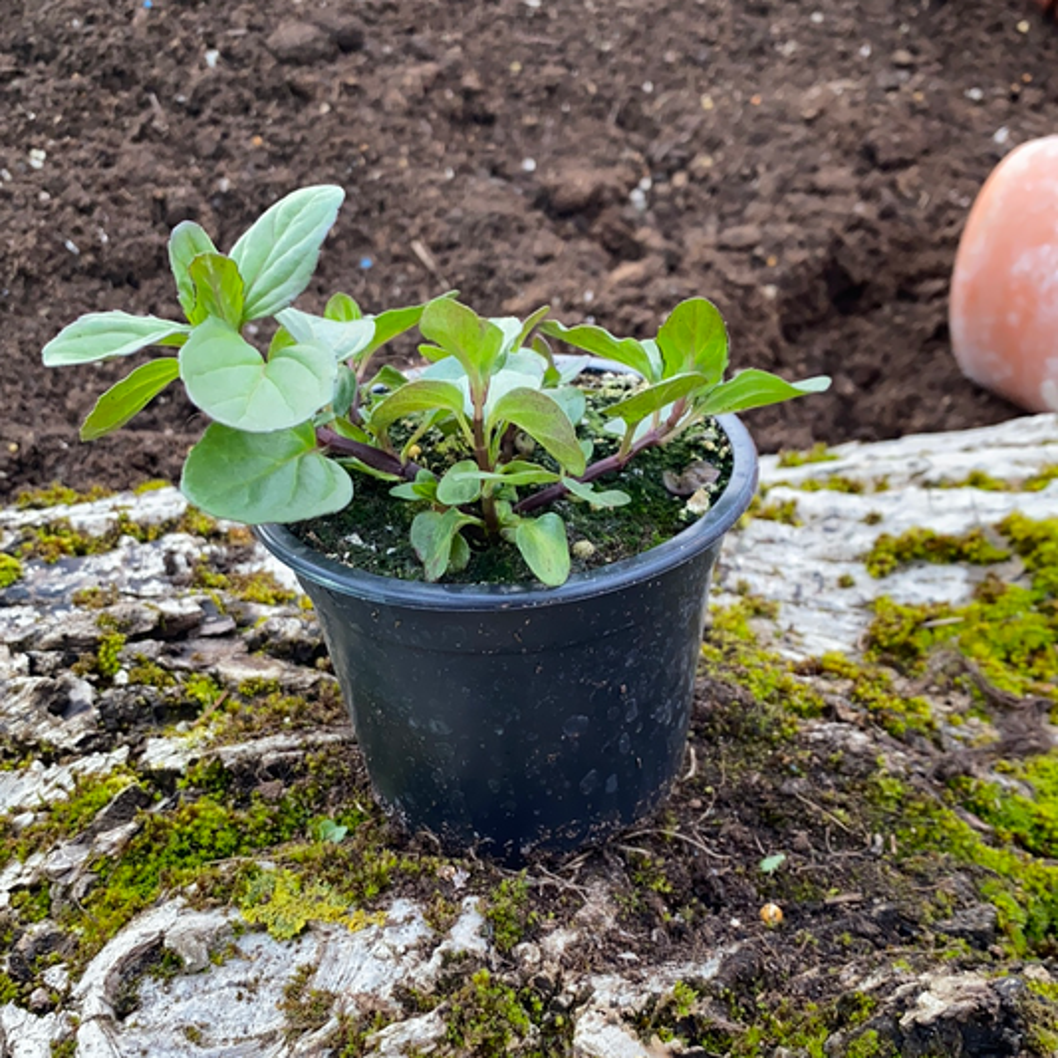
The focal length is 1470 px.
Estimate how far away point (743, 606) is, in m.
0.481
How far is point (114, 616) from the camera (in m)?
0.412
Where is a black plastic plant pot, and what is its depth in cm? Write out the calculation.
Location: (525, 683)
Edges: (354, 727), (699, 644)
Size in pixels = √((699 - 354)² + (727 - 644)²) = 355 px
Physical size ≈ 8.2 cm
Distance = focal length · physical size / size in pixels = 1470 · 8.2 / 355 = 34.0 cm
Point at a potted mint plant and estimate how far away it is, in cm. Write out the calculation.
Location: (467, 515)
Edges: (175, 235), (681, 735)
Size in pixels = √((681 - 175)² + (735 - 235)²) = 711 px
Physical size ≈ 15.9 cm
Distance = focal length · physical size / size in pixels = 1470 · 15.9 / 711 = 32.9 cm
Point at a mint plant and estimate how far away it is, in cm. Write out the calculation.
Location: (390, 413)
Edges: (44, 348), (818, 390)
Size in pixels = √((818 - 44)² + (390 - 348)²) = 775 px
Physical size ≈ 16.3 cm
Distance = focal length · physical size / size in pixels = 1470 · 16.3 / 775 = 30.9 cm
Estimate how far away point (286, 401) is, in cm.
27.6
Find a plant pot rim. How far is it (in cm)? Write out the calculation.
Location: (529, 594)
Edges: (302, 578), (743, 511)
Size in pixels = √((743 - 302)² + (578 - 511)²) = 446 px
Physical size ≈ 9.6 cm
Distance = focal length · physical size / size in pixels = 1470 · 9.6 / 446 = 31.6 cm
